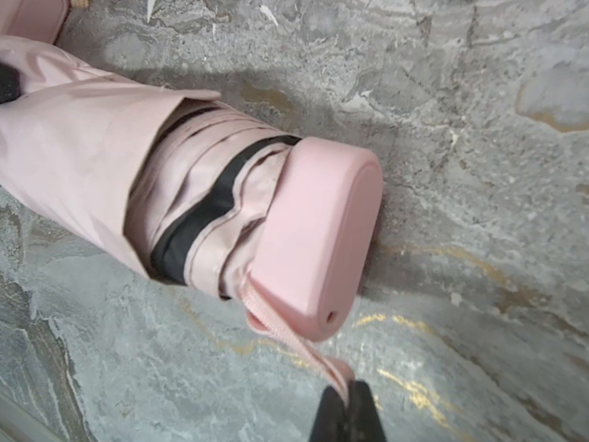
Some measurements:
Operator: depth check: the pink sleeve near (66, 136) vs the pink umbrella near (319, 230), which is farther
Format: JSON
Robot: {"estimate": "pink sleeve"}
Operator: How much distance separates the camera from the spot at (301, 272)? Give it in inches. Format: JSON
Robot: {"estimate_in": 4}
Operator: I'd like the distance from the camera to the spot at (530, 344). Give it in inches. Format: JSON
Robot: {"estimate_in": 4}
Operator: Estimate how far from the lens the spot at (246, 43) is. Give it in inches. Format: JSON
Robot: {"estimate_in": 7}
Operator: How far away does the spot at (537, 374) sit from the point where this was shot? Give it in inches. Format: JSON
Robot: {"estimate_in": 4}
